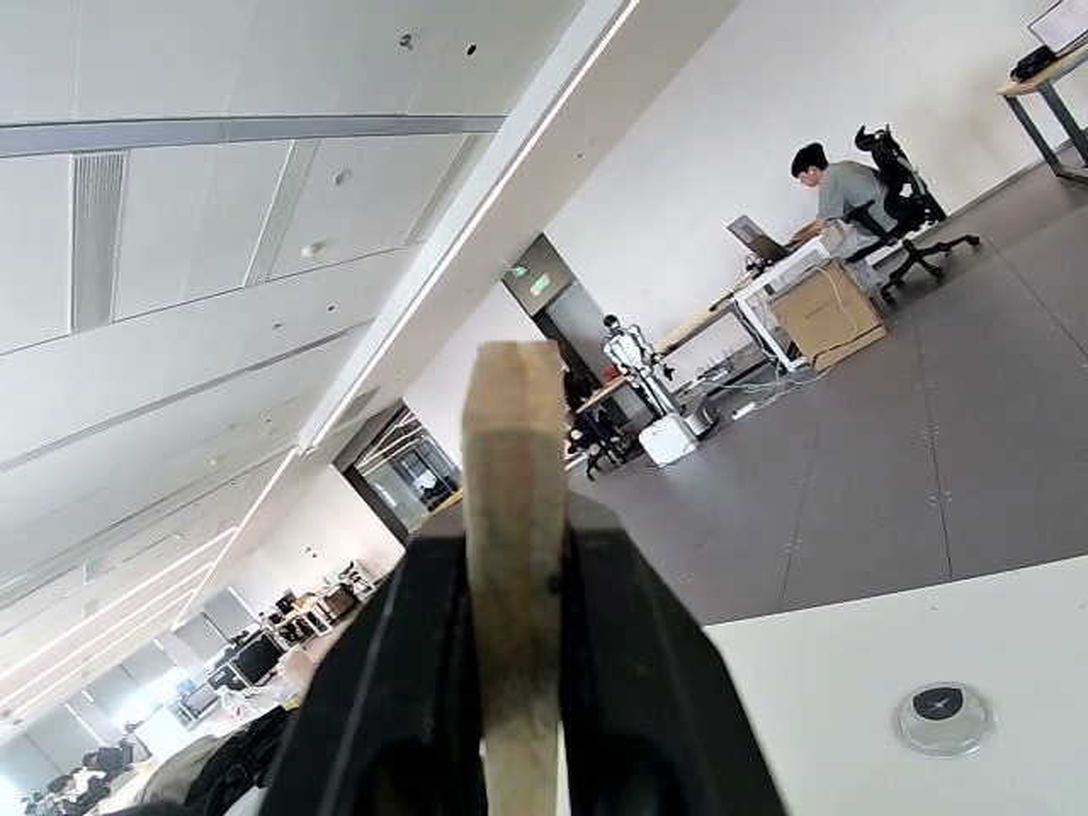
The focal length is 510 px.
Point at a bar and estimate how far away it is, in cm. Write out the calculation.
Position in the image: (515, 510)
Opposite edges: (467, 579), (559, 577)
Apparent size = sqrt((559 - 467)^2 + (579 - 577)^2) = 92 px
Real size: about 1.3 cm
Distance = focal length * real size / apparent size = 510 * 1.3 / 92 = 7.2 cm
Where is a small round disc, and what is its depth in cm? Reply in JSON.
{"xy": [942, 714], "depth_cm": 33.6}
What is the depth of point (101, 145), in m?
1.64
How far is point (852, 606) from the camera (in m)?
0.47
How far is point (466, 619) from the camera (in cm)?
7.0
